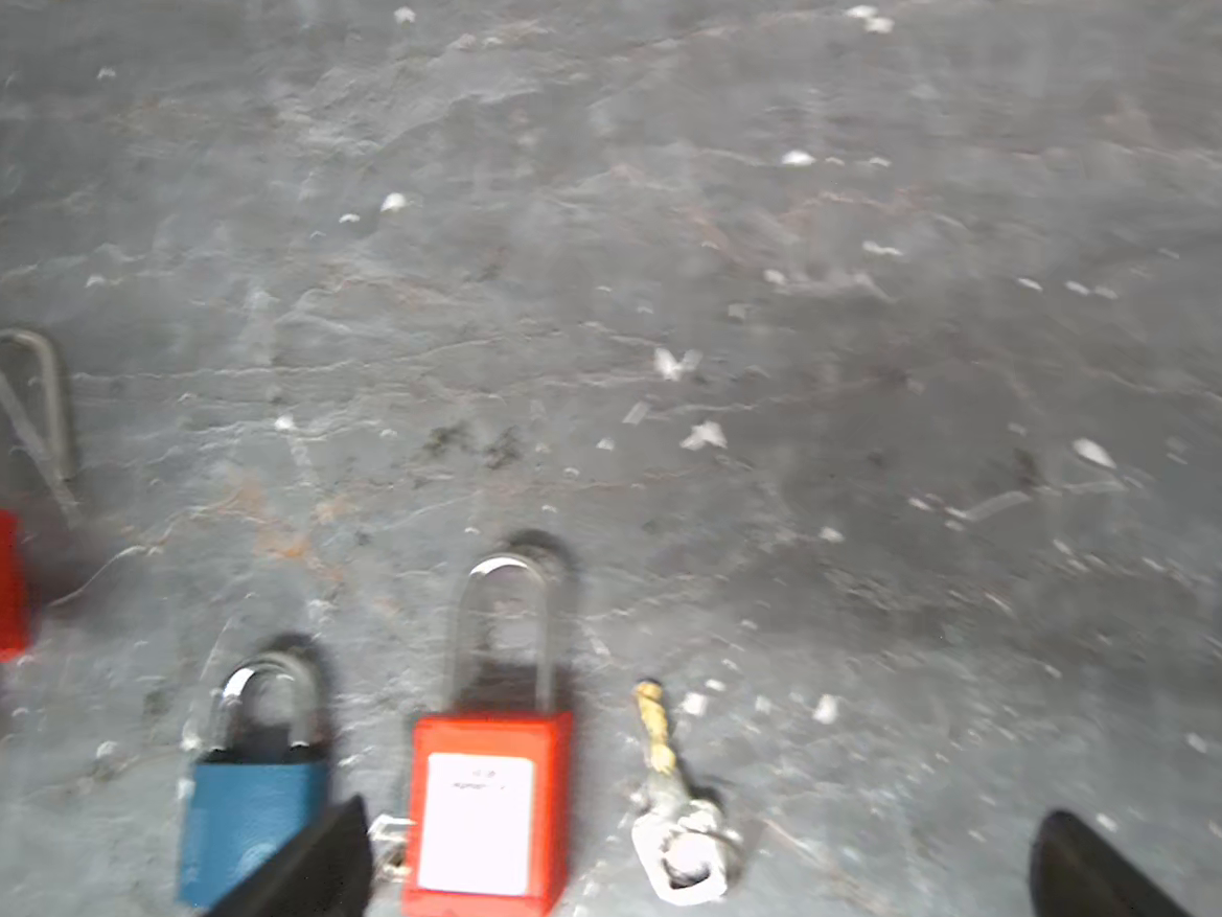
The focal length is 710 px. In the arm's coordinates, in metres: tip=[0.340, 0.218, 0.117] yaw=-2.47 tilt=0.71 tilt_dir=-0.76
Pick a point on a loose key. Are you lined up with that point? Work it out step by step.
Loose key: at (679, 845)
Spot straight below the gripper: (738, 724)
Error right in the image ≈ -0.017 m
Error up in the image ≈ -0.029 m
Image right, in the arm's axes = (cos(yaw), sin(yaw)) = (cos(-2.47), sin(-2.47)) = (-0.783, -0.622)
Image up, in the arm's axes = (-sin(yaw), cos(yaw)) = (0.622, -0.783)
Move = error right × image right + error up × image up = -0.017 × (-0.783, -0.622) + (-0.029) × (0.622, -0.783) = (-0.005, 0.033) m
Goal = tip + move = (0.340, 0.218) + (-0.005, 0.033) = (0.335, 0.251) m
Length of the move = √((-0.005)² + 0.033²) = 0.033 m
Lined up (within 0.02 m)? 0.033 ≥ 0.02, so no
